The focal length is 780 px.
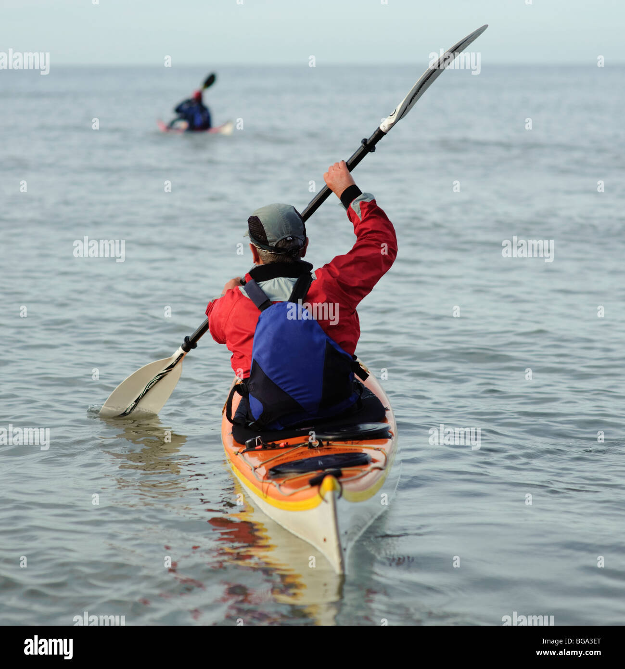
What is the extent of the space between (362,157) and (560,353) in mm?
3463

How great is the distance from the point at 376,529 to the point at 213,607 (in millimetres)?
1112

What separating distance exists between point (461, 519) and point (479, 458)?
103 centimetres

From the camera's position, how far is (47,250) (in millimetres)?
12133

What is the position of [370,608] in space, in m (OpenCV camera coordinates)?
(0.26, 1.25, 3.58)

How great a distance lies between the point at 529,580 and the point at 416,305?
589 centimetres

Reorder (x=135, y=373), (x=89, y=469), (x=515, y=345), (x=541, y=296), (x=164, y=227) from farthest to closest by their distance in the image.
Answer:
(x=164, y=227) > (x=541, y=296) > (x=515, y=345) > (x=135, y=373) > (x=89, y=469)

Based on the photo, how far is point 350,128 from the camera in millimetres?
32469

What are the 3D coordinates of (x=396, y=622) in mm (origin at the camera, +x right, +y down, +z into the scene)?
(374, 1287, 3502)

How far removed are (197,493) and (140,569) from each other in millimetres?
990

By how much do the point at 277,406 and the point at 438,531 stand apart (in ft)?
3.75

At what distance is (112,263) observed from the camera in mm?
11555

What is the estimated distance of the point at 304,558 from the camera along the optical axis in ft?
13.1

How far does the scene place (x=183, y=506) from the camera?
4742 millimetres

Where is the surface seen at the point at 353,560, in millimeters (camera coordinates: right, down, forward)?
(209, 1152, 3996)

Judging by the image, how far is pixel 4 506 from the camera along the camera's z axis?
471cm

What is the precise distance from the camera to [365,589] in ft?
12.3

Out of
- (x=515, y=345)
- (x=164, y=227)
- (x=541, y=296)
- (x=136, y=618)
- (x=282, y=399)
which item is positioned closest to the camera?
(x=136, y=618)

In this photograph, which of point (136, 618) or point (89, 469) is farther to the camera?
point (89, 469)

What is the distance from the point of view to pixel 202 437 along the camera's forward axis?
6016 mm

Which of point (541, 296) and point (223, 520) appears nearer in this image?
point (223, 520)

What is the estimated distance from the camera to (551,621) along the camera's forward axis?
356 centimetres

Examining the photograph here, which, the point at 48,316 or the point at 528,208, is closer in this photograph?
the point at 48,316
